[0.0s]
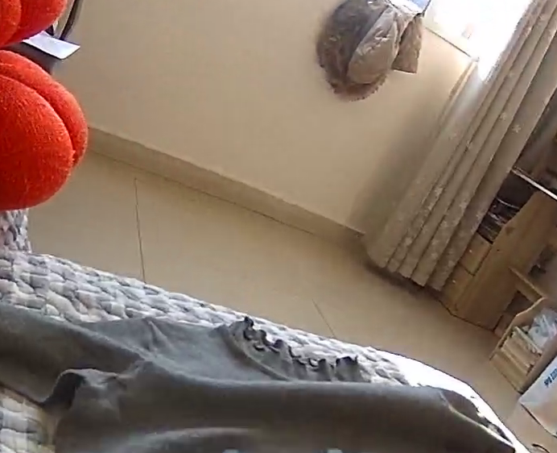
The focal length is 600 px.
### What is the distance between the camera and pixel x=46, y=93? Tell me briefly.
The camera's distance to pixel x=46, y=93 comes out to 62 centimetres.

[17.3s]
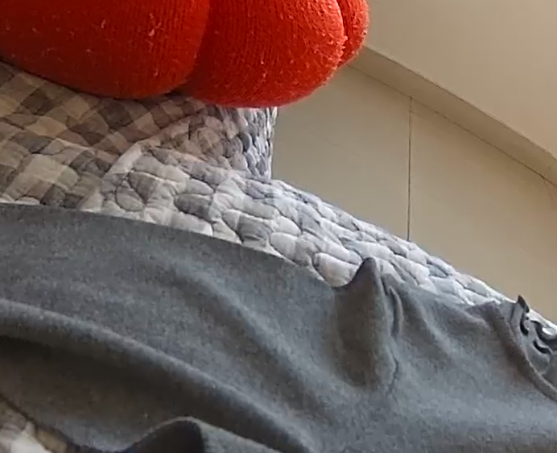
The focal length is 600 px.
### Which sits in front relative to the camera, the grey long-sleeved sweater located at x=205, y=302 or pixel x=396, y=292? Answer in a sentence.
Of the grey long-sleeved sweater located at x=205, y=302 and pixel x=396, y=292, nearest the camera position is the grey long-sleeved sweater located at x=205, y=302.

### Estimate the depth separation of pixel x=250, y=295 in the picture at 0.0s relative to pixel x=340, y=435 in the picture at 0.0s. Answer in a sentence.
The camera's distance to pixel x=250, y=295 in the picture at 0.0s is greater than its distance to pixel x=340, y=435 in the picture at 0.0s by 132 centimetres.

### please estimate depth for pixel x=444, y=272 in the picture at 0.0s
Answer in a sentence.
Along the camera's viewing axis, pixel x=444, y=272 in the picture at 0.0s is 260 centimetres out.

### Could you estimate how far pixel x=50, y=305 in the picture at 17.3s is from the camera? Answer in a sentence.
From where the picture was taken, pixel x=50, y=305 in the picture at 17.3s is about 20 centimetres away.

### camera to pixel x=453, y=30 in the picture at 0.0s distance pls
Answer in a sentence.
From the lens, pixel x=453, y=30 in the picture at 0.0s is about 253 centimetres away.

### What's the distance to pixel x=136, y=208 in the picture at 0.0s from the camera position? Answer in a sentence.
In camera coordinates, pixel x=136, y=208 in the picture at 0.0s has a depth of 196 centimetres.

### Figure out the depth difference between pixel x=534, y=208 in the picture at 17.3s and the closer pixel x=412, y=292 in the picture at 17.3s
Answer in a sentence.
The offset in depth of pixel x=534, y=208 in the picture at 17.3s relative to pixel x=412, y=292 in the picture at 17.3s is 151 centimetres.

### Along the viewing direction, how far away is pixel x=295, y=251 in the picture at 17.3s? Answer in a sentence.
Pixel x=295, y=251 in the picture at 17.3s lies at roughly 29 centimetres from the camera.

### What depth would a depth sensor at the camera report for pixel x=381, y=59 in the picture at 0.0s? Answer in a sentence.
From where the picture was taken, pixel x=381, y=59 in the picture at 0.0s is about 234 centimetres away.

